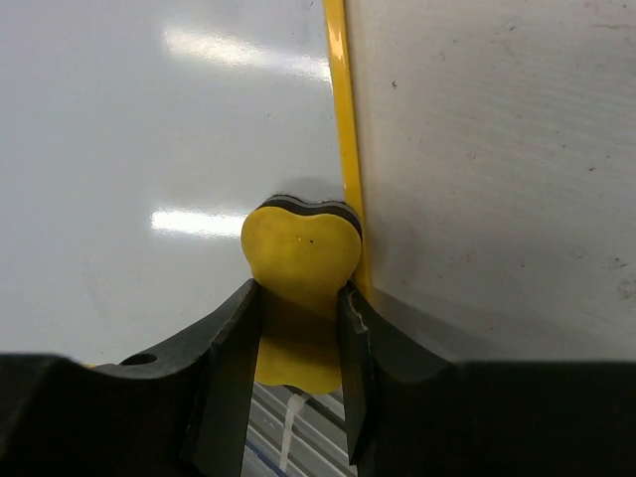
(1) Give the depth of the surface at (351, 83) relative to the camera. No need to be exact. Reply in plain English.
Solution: Depth: 12 cm.
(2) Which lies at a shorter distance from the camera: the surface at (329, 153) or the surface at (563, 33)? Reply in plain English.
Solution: The surface at (563, 33), I think.
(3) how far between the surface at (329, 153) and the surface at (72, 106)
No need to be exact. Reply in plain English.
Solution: About 21 cm, straight-line.
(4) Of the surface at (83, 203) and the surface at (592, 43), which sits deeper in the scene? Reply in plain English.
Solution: The surface at (83, 203) is the farther one.
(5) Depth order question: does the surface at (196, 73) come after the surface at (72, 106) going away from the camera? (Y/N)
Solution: N
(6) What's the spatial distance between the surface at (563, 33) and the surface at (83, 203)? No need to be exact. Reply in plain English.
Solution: Close to 31 cm.
